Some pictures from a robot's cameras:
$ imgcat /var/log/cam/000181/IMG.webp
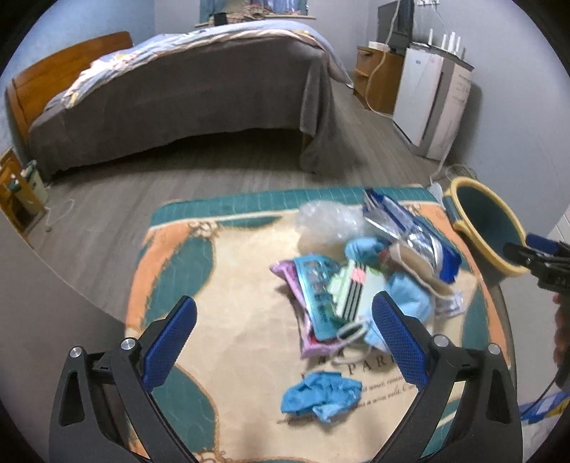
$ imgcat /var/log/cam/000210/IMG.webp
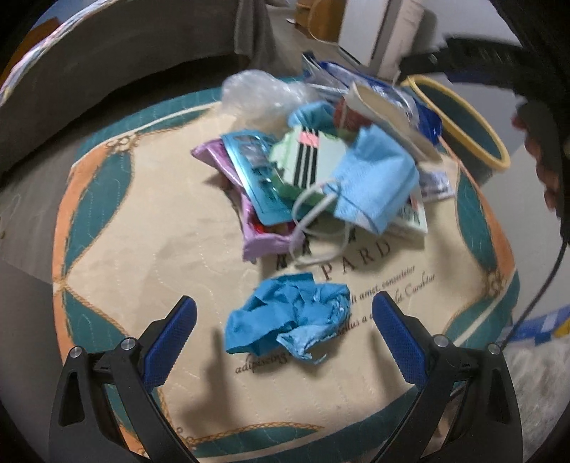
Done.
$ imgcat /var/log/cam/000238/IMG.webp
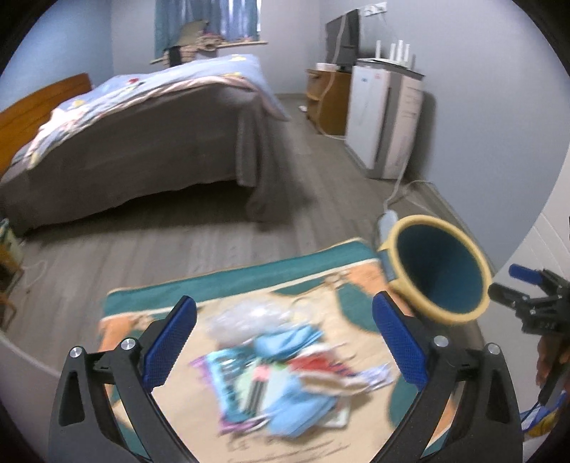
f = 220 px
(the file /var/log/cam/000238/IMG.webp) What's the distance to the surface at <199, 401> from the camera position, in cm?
around 20.8 cm
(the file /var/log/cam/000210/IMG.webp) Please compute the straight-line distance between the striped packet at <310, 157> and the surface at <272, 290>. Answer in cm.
around 9.4 cm
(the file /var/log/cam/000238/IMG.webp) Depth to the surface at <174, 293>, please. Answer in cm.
around 31.3 cm
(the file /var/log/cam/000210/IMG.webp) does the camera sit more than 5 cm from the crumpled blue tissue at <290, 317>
yes
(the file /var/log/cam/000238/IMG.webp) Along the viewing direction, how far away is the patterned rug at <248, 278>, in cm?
around 33.8 cm
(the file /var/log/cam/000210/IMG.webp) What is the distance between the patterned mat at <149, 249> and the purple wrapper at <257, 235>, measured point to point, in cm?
around 9.0 cm
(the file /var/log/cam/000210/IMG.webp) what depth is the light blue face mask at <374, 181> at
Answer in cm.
around 12.7 cm
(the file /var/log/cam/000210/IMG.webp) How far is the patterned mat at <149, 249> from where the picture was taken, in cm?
around 14.6 cm
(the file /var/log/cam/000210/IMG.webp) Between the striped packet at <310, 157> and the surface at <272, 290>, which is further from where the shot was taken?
the striped packet at <310, 157>
